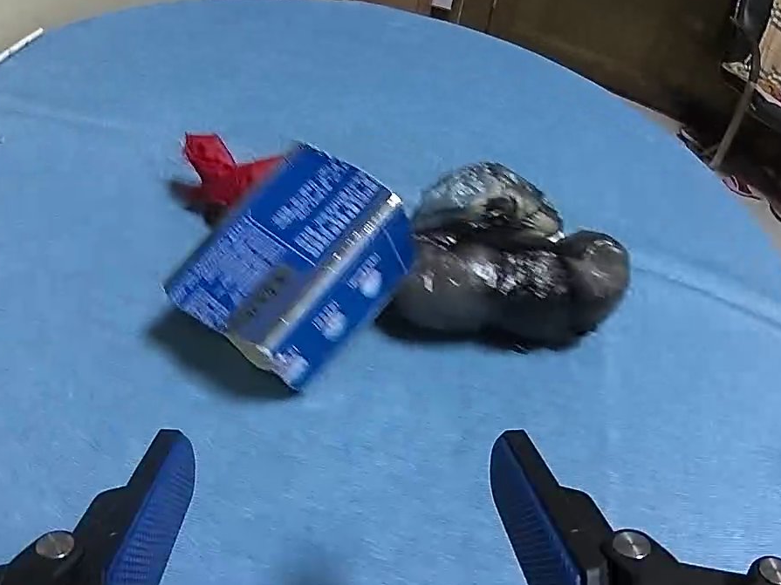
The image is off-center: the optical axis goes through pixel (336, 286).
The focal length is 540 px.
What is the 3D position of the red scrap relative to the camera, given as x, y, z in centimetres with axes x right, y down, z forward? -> (-6.4, -7.3, 28.7)
